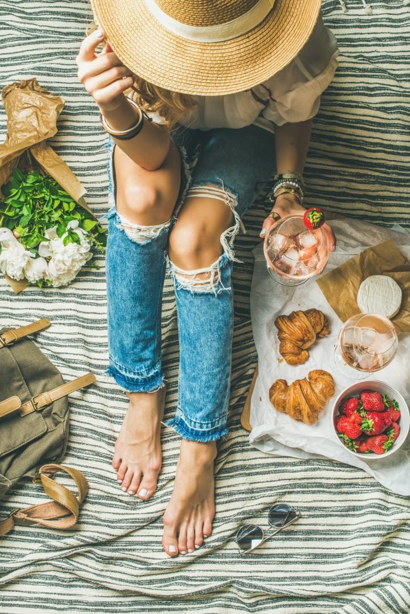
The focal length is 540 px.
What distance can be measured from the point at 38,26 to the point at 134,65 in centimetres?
90

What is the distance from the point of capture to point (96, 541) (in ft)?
4.46

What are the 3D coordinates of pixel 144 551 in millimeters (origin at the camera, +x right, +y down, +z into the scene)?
(-155, 628, 1371)

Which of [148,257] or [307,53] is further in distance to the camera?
[148,257]

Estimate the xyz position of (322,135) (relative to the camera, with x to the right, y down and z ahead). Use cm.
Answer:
(32, -46, 146)

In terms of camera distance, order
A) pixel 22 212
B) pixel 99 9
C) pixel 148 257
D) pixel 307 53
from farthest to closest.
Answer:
1. pixel 22 212
2. pixel 148 257
3. pixel 307 53
4. pixel 99 9

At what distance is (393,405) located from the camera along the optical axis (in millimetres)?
1281

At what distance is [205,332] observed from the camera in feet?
3.99

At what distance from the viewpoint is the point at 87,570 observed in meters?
1.36

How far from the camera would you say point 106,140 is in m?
1.49

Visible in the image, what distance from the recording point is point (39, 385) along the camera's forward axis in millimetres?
1414

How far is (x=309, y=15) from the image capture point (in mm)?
801

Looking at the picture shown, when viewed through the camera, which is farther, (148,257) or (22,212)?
(22,212)

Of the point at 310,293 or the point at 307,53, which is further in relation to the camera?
the point at 310,293

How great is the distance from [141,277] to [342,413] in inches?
23.0

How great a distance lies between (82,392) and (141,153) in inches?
27.3

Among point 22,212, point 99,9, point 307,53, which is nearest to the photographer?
point 99,9

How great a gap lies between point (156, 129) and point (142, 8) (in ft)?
0.90

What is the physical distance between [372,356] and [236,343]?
364 millimetres

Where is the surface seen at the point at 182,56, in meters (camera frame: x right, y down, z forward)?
(-0.03, -0.36, 0.77)

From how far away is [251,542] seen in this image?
1.34 metres

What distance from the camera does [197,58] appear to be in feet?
2.52

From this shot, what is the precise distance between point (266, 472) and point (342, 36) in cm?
118
